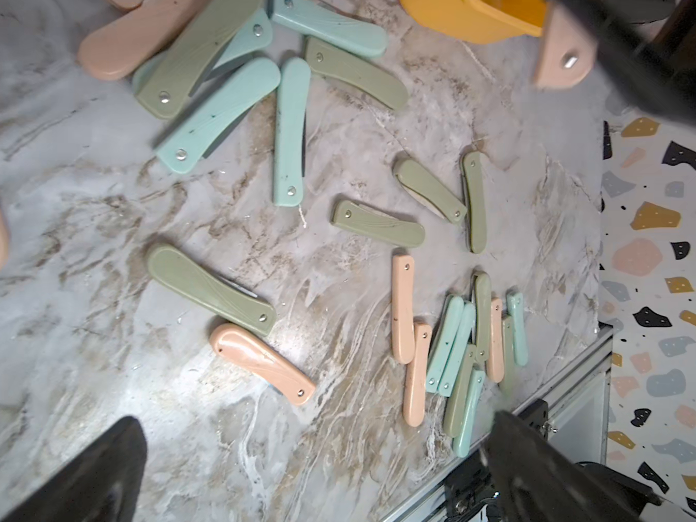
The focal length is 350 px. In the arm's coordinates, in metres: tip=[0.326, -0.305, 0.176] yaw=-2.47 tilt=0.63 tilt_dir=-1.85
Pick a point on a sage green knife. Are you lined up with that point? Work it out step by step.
Sage green knife: at (172, 267)
Going straight down, the gripper lands at: (195, 292)
Offset right in the picture ~ -0.013 m
Offset up in the picture ~ 0.017 m
Picture right, in the arm's axes = (cos(yaw), sin(yaw)) = (cos(-2.47), sin(-2.47)) = (-0.783, -0.622)
Picture up, in the arm's axes = (-sin(yaw), cos(yaw)) = (0.622, -0.783)
Move = offset right * picture right + offset up * picture up = -0.013 * (-0.783, -0.622) + 0.017 * (0.622, -0.783) = (0.021, -0.005) m
Goal = tip + move = (0.326, -0.305) + (0.021, -0.005) = (0.347, -0.310) m
Distance to move = sqrt(0.021**2 + (-0.005)**2) = 0.022 m
Lined up (within 0.02 m)? 0.022 >= 0.02, so no
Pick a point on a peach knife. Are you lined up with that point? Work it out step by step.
Peach knife: at (234, 343)
Going straight down, the gripper lands at: (195, 292)
Offset right in the picture ~ 0.025 m
Offset up in the picture ~ -0.038 m
Picture right, in the arm's axes = (cos(yaw), sin(yaw)) = (cos(-2.47), sin(-2.47)) = (-0.783, -0.622)
Picture up, in the arm's axes = (-sin(yaw), cos(yaw)) = (0.622, -0.783)
Move = offset right * picture right + offset up * picture up = 0.025 * (-0.783, -0.622) + (-0.038) * (0.622, -0.783) = (-0.043, 0.014) m
Goal = tip + move = (0.326, -0.305) + (-0.043, 0.014) = (0.283, -0.291) m
Distance to move = sqrt((-0.043)**2 + 0.014**2) = 0.045 m
Lined up (within 0.02 m)? 0.045 >= 0.02, so no
